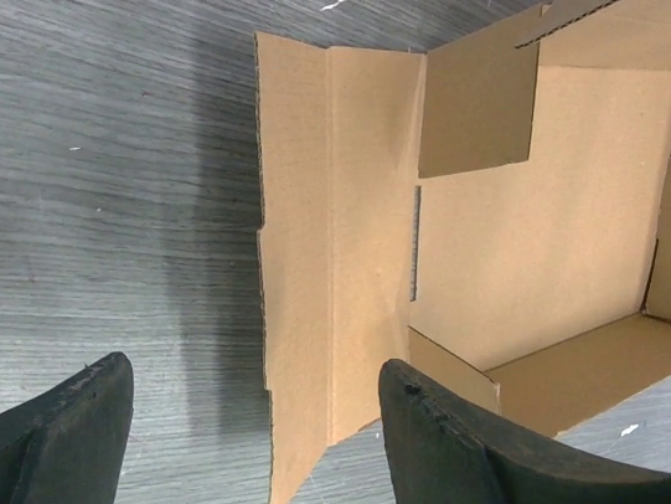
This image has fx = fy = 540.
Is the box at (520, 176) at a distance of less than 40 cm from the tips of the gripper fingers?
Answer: yes
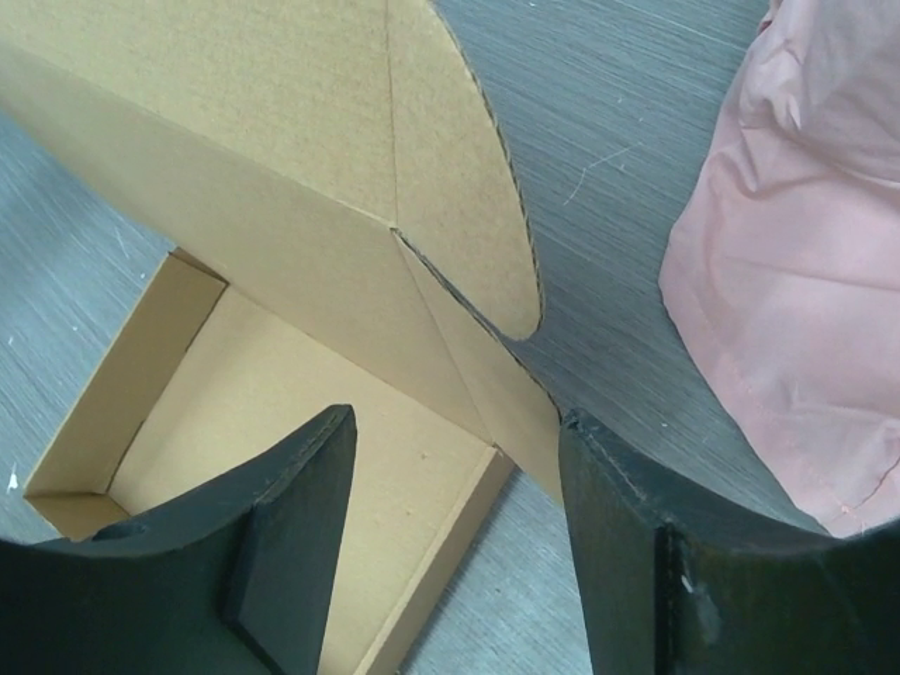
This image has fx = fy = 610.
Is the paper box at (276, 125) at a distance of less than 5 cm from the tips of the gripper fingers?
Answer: no
